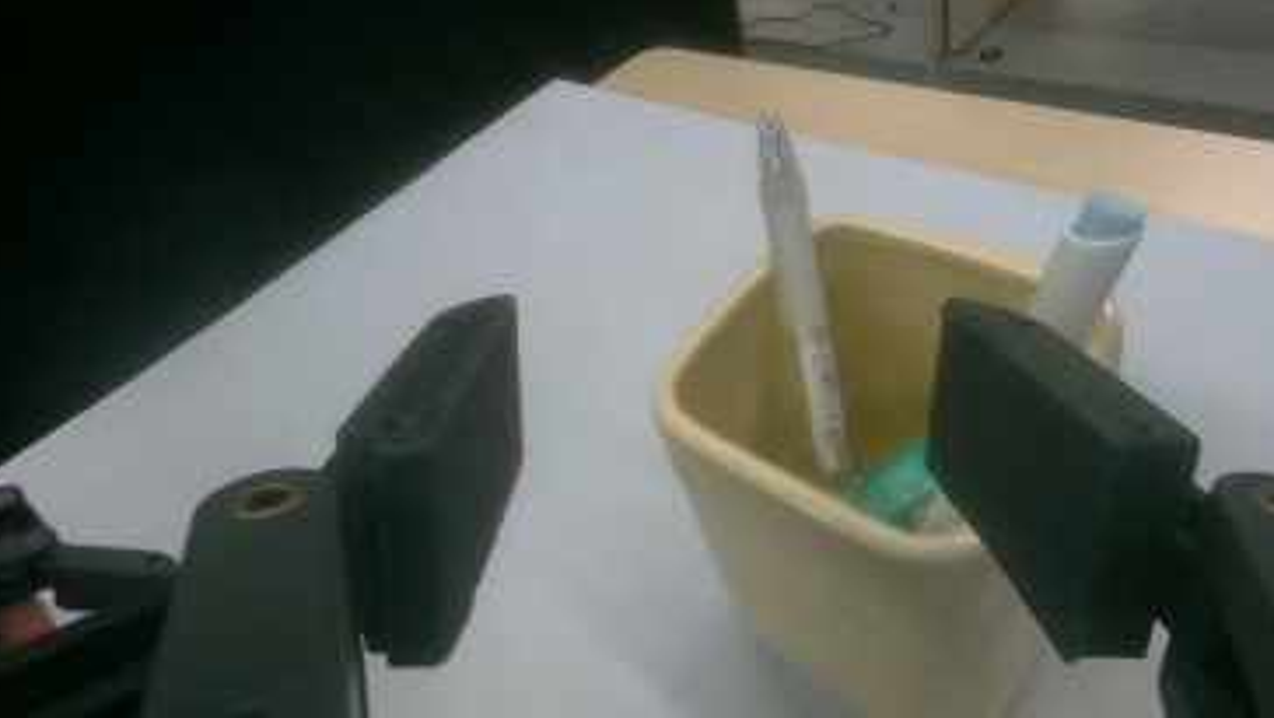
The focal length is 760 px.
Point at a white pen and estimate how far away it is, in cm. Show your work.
Location: (803, 334)
Edges: (768, 113), (834, 475)
Span in pixels = √((834 − 768)² + (475 − 113)²) = 368 px
Actual span ≈ 9.3 cm
Depth = focal length × actual span / span in pixels = 760 × 9.3 / 368 = 19.2 cm
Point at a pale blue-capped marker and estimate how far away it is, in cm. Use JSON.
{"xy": [1086, 260], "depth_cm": 13.8}
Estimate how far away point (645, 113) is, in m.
0.504
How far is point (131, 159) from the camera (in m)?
0.926
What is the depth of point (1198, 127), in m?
1.365
